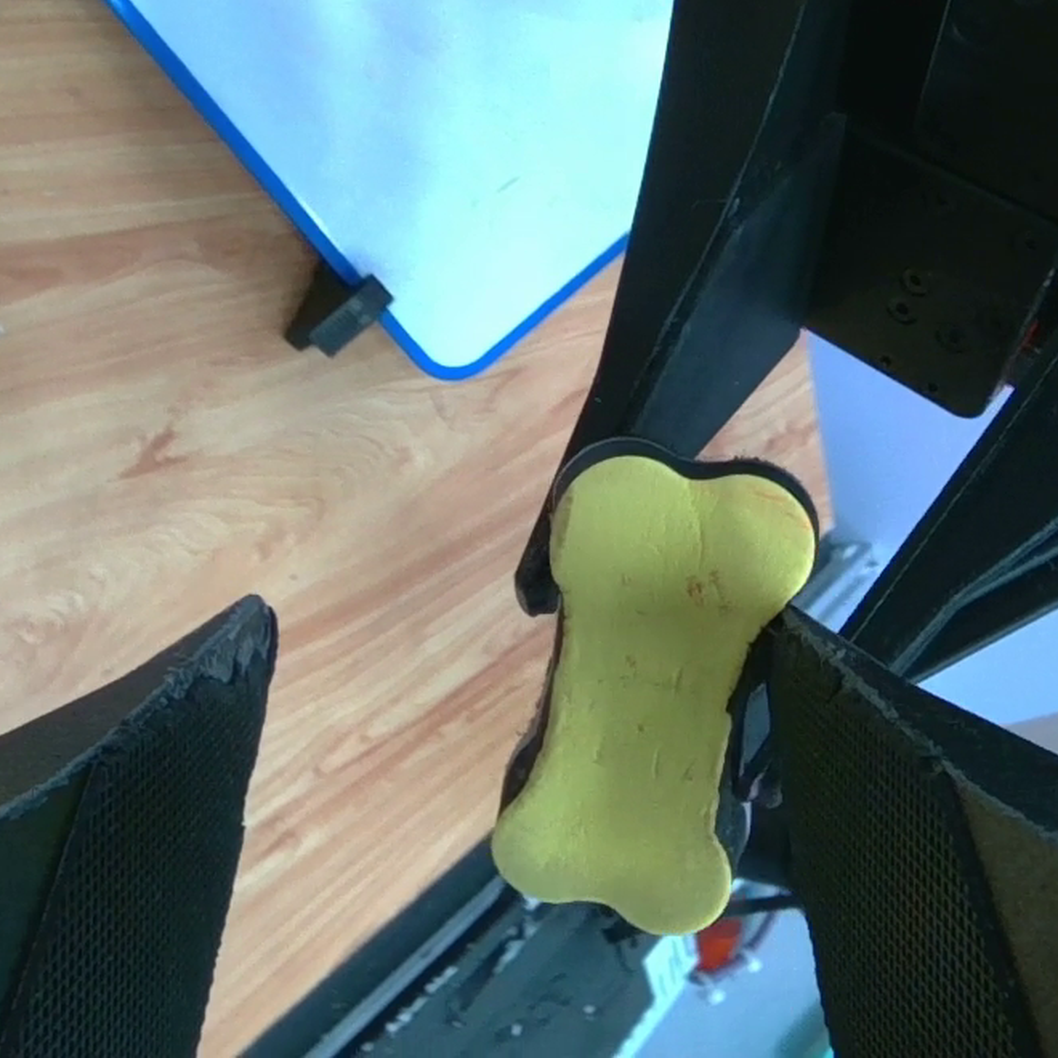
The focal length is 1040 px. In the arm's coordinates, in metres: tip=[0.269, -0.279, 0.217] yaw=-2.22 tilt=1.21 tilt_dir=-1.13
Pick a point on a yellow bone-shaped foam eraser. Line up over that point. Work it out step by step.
Yellow bone-shaped foam eraser: at (654, 698)
Where the gripper would land: (520, 623)
Error right in the picture ~ 0.011 m
Error up in the picture ~ -0.010 m
Picture right, in the arm's axes = (cos(yaw), sin(yaw)) = (cos(-2.22), sin(-2.22)) = (-0.605, -0.797)
Picture up, in the arm's axes = (-sin(yaw), cos(yaw)) = (0.797, -0.605)
Move = error right * picture right + error up * picture up = 0.011 * (-0.605, -0.797) + (-0.010) * (0.797, -0.605) = (-0.015, -0.003) m
Target = tip + move = (0.269, -0.279) + (-0.015, -0.003) = (0.254, -0.282) m
Length of the move = sqrt((-0.015)**2 + (-0.003)**2) = 0.015 m
Lined up before moving (within 0.02 m)? 0.015 < 0.02, so yes
